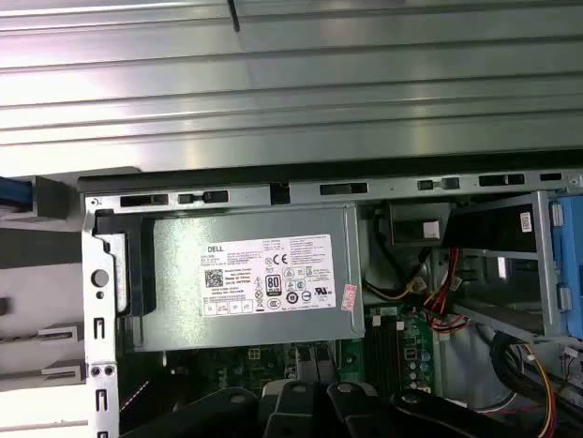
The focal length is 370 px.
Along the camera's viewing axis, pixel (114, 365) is 0.20 meters out.
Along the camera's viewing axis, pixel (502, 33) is 0.39 meters out.
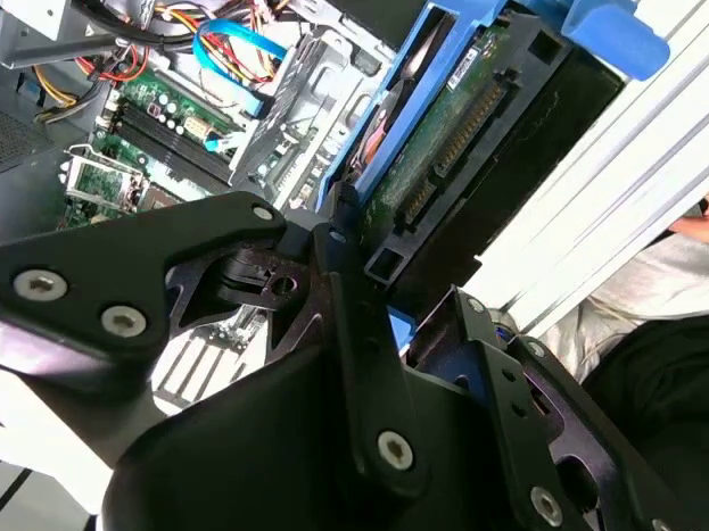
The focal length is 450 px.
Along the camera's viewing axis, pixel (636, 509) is 0.08 meters out.
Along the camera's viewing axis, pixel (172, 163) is 0.43 meters out.
